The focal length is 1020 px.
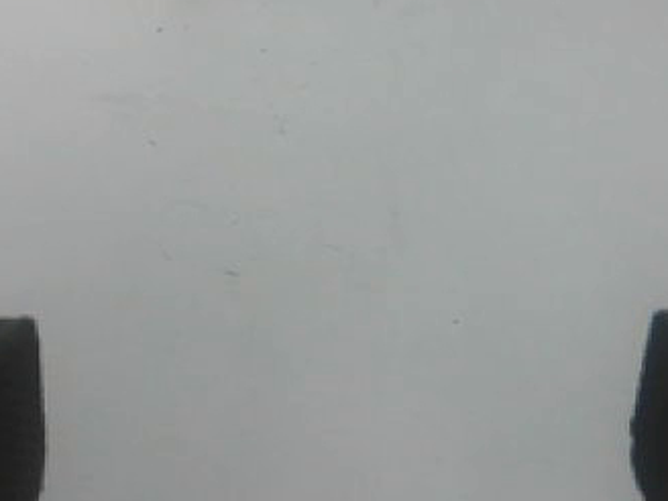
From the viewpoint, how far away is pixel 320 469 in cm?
38.2

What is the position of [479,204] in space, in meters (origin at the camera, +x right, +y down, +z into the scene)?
(0.064, -0.020, 0.450)

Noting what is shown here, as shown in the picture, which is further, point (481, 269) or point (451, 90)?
point (451, 90)

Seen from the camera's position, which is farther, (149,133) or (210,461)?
(149,133)

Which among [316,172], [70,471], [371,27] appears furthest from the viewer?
[371,27]

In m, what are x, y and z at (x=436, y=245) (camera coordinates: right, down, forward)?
(0.044, -0.002, 0.438)

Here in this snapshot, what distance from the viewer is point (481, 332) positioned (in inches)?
16.29

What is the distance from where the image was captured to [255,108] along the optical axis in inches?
18.97

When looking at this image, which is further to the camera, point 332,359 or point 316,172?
point 316,172

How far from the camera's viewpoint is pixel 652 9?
1.711ft

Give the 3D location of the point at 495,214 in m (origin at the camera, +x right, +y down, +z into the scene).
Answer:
(0.071, -0.016, 0.446)

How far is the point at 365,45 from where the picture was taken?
0.51 m

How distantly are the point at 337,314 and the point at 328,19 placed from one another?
175mm

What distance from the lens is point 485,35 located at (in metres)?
0.51

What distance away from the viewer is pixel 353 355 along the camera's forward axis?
408 millimetres

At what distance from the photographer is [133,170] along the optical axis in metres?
0.46

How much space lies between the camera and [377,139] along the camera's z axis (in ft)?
1.54

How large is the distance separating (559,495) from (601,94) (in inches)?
7.92

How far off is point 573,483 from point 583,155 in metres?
0.15

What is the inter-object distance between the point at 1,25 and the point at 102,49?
0.06 meters

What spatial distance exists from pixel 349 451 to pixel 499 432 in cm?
5.7

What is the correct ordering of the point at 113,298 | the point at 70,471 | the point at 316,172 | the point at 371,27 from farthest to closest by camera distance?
the point at 371,27 → the point at 316,172 → the point at 113,298 → the point at 70,471

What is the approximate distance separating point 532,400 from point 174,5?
27.4 centimetres
